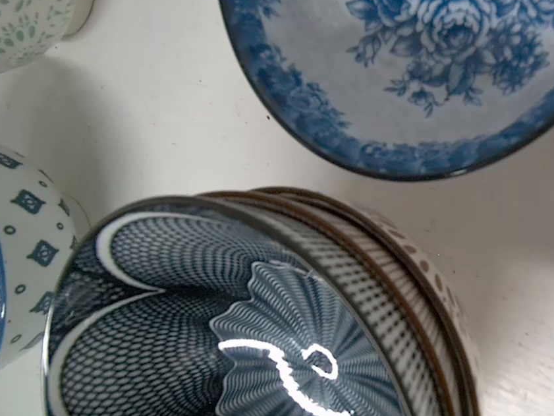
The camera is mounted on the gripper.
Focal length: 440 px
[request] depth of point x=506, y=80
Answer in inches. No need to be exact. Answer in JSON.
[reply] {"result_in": 5}
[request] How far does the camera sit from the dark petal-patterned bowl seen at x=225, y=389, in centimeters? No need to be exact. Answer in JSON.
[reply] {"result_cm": 16}
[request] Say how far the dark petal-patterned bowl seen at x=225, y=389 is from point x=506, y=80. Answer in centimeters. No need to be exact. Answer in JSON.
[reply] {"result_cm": 13}
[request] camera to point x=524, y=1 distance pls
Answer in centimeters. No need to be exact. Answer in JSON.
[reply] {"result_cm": 12}
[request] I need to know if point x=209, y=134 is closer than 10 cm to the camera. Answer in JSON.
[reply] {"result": false}
